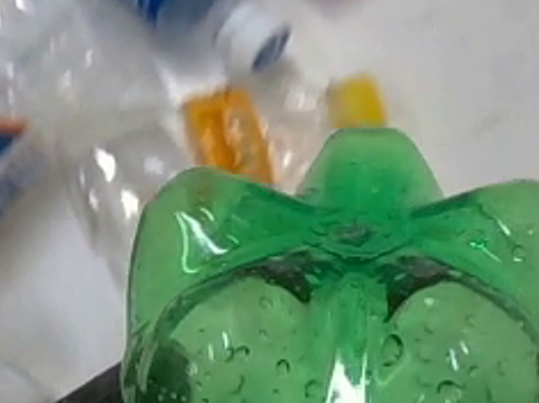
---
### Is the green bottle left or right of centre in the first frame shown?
right

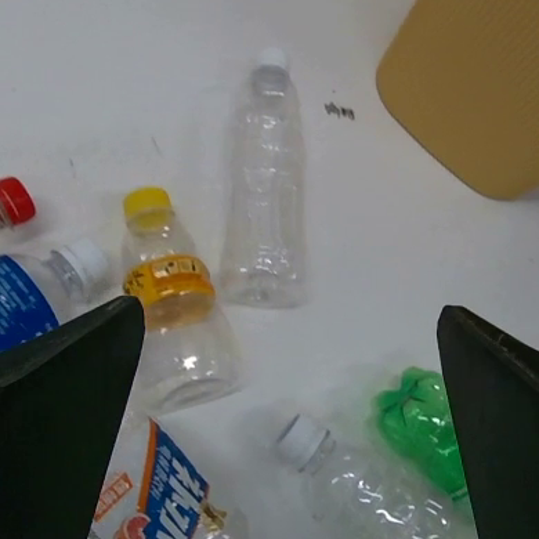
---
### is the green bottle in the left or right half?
right

